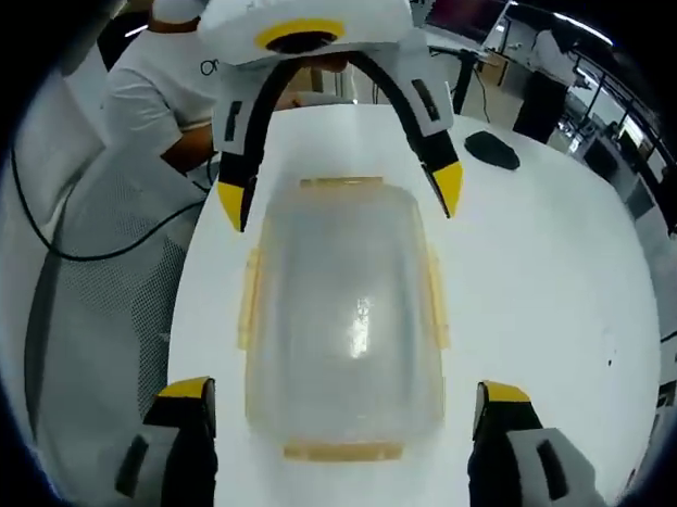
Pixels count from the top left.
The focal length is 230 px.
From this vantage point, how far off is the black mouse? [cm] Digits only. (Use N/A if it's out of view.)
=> 28.1
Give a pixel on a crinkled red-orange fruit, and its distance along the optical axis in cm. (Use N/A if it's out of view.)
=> N/A
